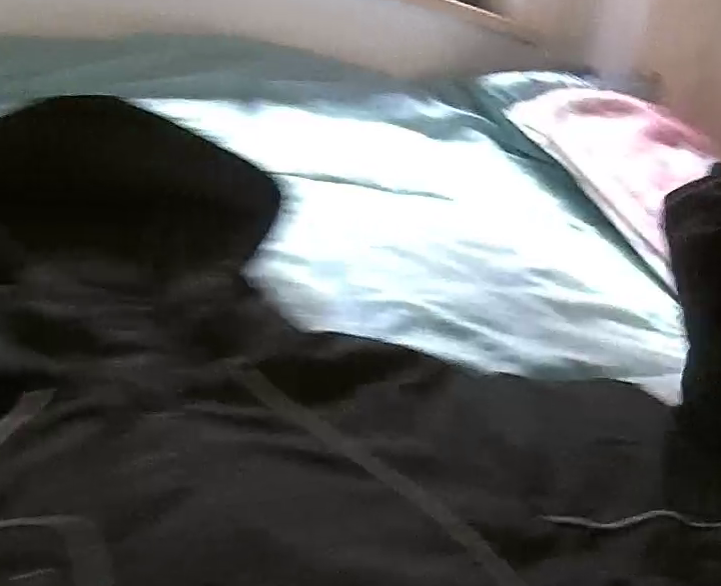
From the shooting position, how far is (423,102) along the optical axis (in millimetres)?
1003

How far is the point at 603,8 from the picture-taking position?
1.060m

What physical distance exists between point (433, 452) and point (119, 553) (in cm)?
19.5

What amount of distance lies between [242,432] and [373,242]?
334 millimetres

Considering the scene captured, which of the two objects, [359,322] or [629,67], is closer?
[359,322]

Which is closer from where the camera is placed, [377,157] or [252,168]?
[252,168]

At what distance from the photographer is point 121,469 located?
28.0 centimetres

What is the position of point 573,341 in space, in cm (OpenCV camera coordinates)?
(21.0, 3.8, 57.8)

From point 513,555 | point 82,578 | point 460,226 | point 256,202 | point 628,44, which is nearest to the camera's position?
point 82,578

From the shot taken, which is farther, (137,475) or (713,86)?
(713,86)

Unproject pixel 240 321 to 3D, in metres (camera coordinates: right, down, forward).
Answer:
(-0.079, 0.018, 0.399)

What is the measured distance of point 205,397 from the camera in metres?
0.340

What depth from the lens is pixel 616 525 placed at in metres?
0.323

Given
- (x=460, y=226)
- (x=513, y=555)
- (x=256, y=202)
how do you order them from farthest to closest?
(x=460, y=226), (x=256, y=202), (x=513, y=555)

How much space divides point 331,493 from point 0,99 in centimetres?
72.4

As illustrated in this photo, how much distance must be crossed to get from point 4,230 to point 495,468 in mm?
363

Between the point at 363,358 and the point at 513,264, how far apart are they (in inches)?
12.53

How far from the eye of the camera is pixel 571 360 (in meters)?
0.550

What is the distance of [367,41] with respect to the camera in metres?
1.010

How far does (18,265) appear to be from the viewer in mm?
353

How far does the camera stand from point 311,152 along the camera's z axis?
0.777 metres

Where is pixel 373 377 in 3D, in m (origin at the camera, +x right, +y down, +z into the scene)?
(0.009, 0.055, 0.404)

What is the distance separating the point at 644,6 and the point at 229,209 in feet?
3.137
